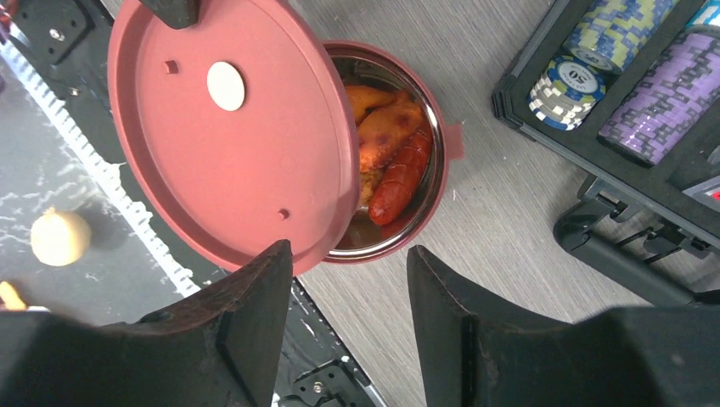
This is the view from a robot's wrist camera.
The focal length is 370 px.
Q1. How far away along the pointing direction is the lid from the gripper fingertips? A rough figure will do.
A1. 0.06 m more.

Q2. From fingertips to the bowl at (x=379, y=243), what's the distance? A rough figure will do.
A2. The bowl at (x=379, y=243) is 0.10 m away.

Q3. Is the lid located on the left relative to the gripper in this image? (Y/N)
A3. Y.

